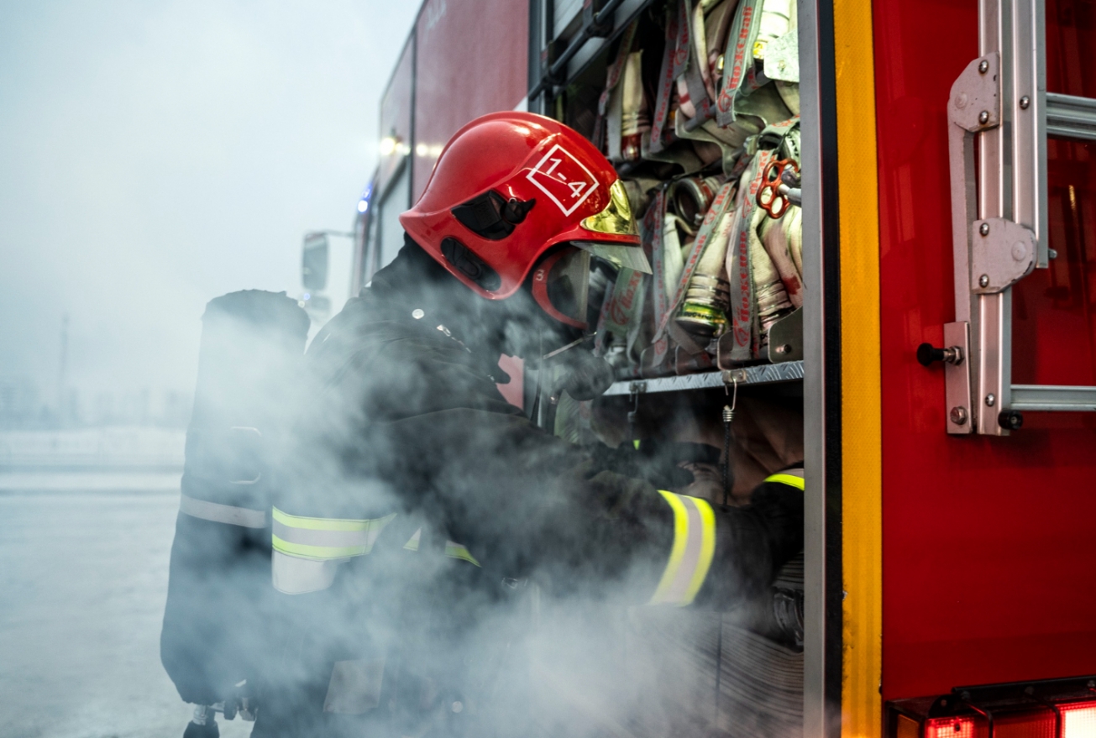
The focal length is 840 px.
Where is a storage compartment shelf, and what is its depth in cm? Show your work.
Location: (715, 379)
Edge pixels: (605, 392), (802, 370)
Size in the image = √((802 - 605)² + (392 - 370)²) = 198 px
Actual size ≈ 29.5 cm
Depth = focal length × actual size / size in the image = 840 × 29.5 / 198 = 125.2 cm
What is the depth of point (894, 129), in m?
0.817
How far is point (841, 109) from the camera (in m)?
0.824
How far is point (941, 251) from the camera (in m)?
0.815
